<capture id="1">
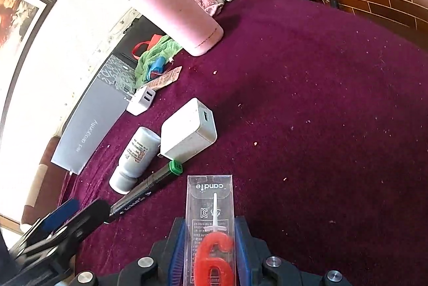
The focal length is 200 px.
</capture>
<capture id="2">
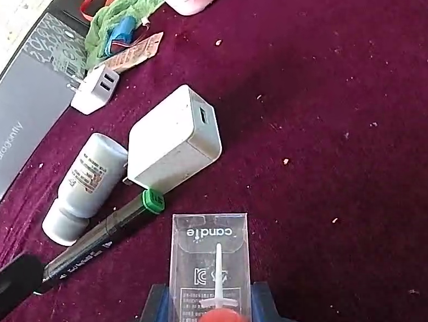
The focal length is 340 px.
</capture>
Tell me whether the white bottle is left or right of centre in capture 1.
left
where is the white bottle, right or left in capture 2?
left
